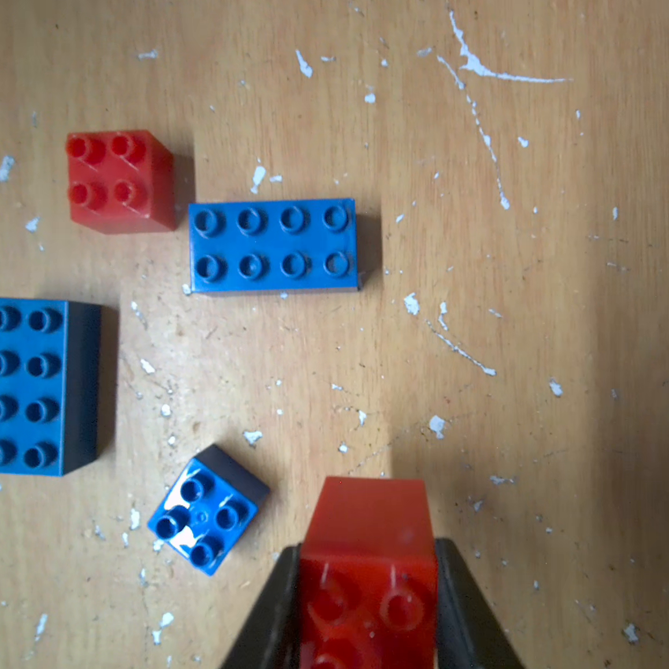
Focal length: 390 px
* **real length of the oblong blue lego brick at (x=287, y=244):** 6 centimetres
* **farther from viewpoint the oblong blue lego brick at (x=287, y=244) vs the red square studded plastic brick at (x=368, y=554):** the oblong blue lego brick
